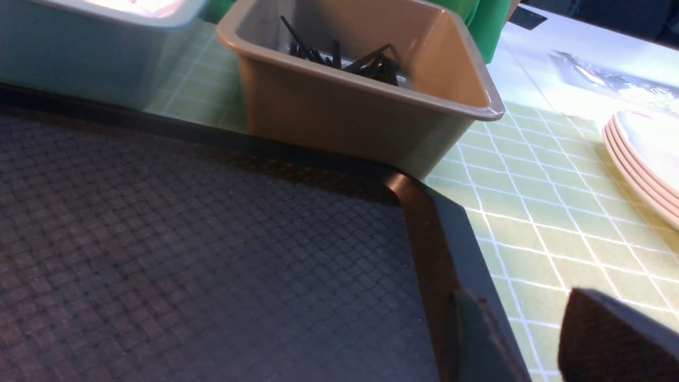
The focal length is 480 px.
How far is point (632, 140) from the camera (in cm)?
53.2
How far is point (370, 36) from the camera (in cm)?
60.0
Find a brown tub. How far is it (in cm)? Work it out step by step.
Position in the image: (345, 111)
Opposite edges: (243, 89), (495, 89)
Size in the image = 495 - 243 = 252 px
Actual size ~ 20.5 cm
Depth = focal length * actual size / size in the image = 480 * 20.5 / 252 = 39.0 cm
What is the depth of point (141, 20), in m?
0.337
